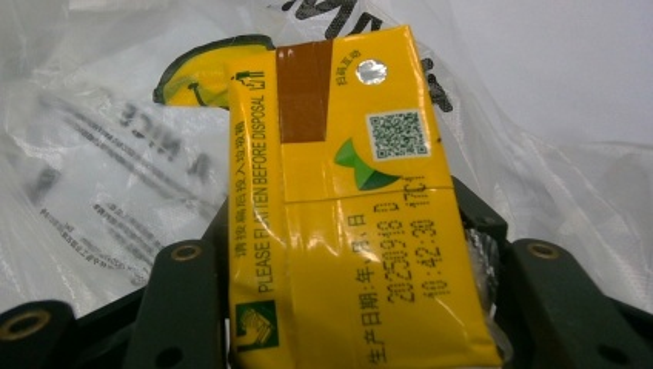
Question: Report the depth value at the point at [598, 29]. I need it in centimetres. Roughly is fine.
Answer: Maybe 19 centimetres.

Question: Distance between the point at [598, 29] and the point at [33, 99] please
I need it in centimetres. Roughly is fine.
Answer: ~33 centimetres

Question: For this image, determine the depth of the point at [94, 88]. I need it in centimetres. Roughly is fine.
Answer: Roughly 21 centimetres from the viewpoint.

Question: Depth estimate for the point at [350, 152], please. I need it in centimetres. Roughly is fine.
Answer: Roughly 7 centimetres from the viewpoint.

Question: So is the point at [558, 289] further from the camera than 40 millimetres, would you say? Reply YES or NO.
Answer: YES

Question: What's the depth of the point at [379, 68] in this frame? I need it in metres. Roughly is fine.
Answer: The camera is 0.08 metres from the point at [379, 68].

